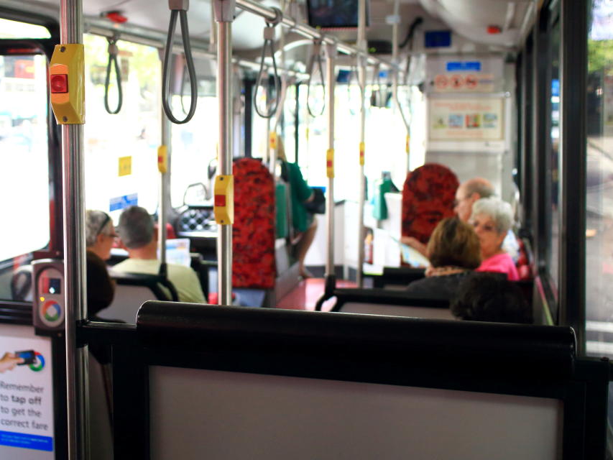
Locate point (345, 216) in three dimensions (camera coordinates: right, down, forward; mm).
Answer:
(423, -145, 8434)

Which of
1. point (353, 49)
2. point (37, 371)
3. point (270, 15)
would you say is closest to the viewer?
point (37, 371)

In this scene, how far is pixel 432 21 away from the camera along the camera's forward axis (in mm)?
6792

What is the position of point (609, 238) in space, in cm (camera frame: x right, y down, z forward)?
(81, 2, 208)

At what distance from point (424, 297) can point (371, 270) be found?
191 inches

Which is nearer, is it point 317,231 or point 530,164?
point 530,164

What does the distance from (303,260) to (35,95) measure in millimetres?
4994

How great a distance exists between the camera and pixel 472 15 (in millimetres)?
5304

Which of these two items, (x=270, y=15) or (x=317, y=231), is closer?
(x=270, y=15)

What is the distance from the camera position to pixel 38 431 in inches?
80.8

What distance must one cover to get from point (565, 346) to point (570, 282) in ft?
3.56

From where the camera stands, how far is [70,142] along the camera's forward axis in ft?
5.29

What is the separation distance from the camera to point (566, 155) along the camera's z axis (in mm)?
2222

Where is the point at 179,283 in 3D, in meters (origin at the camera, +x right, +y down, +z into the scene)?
(-0.65, 0.27, 3.94)

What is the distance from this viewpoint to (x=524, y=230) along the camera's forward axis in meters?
5.72

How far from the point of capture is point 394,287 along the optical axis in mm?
3880

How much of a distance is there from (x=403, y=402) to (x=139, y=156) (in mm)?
4610

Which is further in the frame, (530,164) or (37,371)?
(530,164)

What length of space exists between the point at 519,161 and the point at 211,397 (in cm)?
623

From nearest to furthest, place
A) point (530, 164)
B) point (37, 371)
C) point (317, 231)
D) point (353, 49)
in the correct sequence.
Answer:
point (37, 371) < point (353, 49) < point (530, 164) < point (317, 231)

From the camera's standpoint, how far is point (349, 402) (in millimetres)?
1317

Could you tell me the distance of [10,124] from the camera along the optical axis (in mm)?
3113

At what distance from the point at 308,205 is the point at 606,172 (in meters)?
5.39
